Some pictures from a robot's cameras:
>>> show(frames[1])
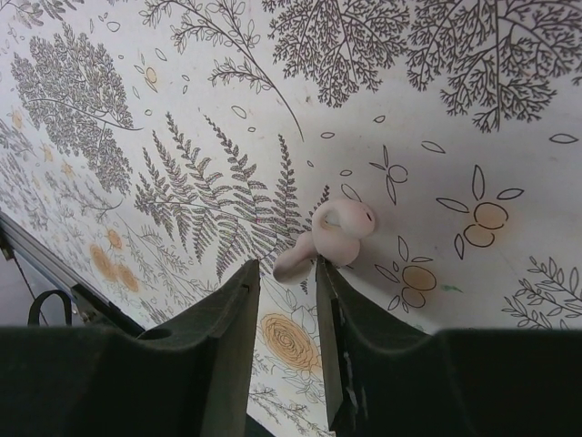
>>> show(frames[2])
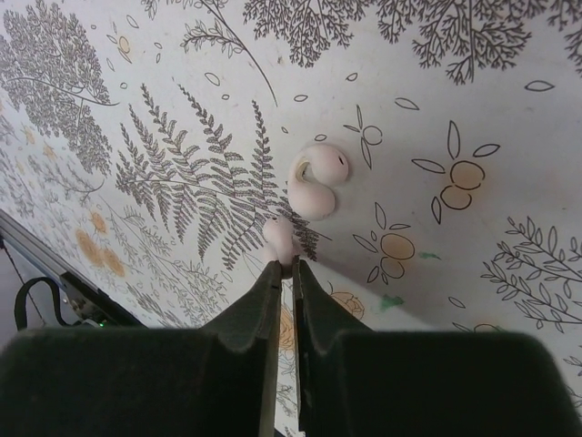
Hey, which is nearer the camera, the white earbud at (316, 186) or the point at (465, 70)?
the point at (465, 70)
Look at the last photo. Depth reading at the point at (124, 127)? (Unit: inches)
8.0 inches
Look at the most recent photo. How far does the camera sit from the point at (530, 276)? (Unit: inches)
4.2 inches
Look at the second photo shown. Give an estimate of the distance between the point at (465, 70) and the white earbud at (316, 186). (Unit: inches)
2.4 inches
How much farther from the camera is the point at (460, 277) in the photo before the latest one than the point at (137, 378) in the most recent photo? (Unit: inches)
3.7 inches
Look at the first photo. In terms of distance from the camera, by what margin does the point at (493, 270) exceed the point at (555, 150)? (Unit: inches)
0.9 inches
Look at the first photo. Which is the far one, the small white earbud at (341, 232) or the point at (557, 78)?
the small white earbud at (341, 232)
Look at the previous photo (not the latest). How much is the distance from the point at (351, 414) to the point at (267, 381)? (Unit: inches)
7.5 inches
